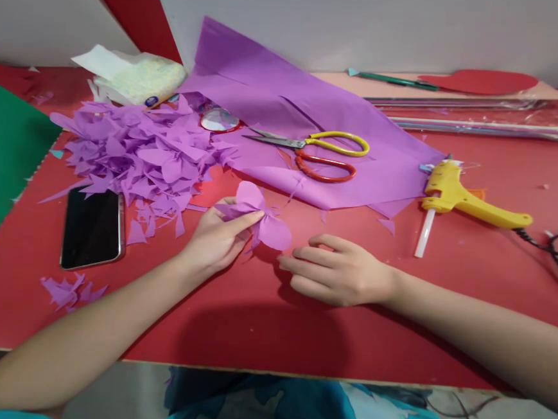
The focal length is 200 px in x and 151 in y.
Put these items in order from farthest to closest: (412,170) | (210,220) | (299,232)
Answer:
(412,170), (299,232), (210,220)

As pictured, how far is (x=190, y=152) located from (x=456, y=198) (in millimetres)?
359

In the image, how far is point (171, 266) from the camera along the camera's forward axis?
195mm

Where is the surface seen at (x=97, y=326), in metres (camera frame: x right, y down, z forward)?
(-0.163, 0.139, 0.177)

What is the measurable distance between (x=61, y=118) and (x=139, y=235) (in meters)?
0.275

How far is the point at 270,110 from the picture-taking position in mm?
317

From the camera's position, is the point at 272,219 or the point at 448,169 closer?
the point at 272,219

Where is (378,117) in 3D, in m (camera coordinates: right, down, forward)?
(0.155, -0.193, 0.325)

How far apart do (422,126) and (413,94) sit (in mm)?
70

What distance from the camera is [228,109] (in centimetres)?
31.9

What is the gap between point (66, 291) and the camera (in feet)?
0.736

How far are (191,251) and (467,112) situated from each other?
0.481m

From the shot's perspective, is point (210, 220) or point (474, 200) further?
point (474, 200)

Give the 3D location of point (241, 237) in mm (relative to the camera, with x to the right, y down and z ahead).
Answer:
(-45, 44, 241)

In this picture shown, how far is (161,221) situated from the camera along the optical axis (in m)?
0.268

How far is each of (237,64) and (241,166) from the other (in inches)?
11.04

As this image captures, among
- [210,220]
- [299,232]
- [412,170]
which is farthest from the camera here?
[412,170]

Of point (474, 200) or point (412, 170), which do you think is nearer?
point (474, 200)

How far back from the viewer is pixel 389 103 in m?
0.330

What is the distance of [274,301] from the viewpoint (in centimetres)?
23.5

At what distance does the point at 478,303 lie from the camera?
198mm

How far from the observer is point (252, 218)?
0.209 meters

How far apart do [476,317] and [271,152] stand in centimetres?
32.9
